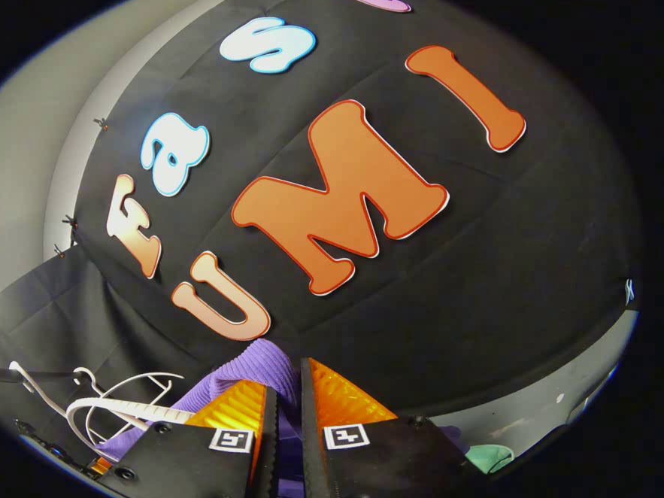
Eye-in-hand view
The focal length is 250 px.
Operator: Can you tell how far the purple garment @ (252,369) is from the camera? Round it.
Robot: About 4 inches
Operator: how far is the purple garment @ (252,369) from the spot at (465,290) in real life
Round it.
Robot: About 21 inches
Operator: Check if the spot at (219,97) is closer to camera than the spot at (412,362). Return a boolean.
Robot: True
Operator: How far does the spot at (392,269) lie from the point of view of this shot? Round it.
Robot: About 20 inches
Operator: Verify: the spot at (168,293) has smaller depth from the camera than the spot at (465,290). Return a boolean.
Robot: False
